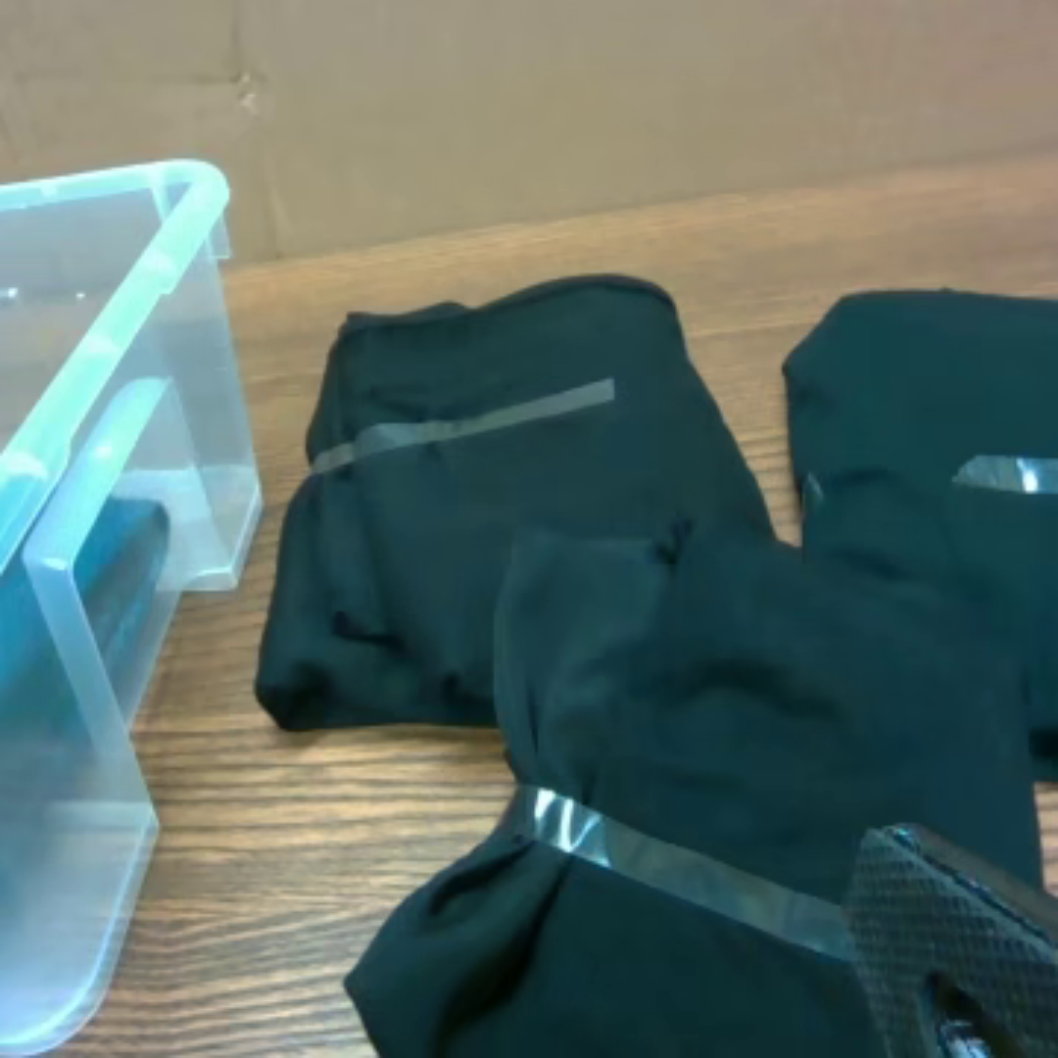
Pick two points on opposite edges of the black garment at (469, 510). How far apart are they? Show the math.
Physical span: about 16.3 cm
Edge pixels: (284, 542), (745, 464)
Span in the image = sqrt((745 - 284)^2 + (542 - 464)^2) = 468 px
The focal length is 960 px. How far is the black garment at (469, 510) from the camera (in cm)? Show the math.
Distance = focal length * physical span / span in the image = 960 * 16.3 / 468 = 33.4 cm
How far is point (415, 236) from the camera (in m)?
0.611
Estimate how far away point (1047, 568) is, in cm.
27.5
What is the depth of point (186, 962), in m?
0.256
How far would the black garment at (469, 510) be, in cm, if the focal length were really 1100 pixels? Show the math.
Distance = focal length * physical span / span in the image = 1100 * 16.3 / 468 = 38.3 cm
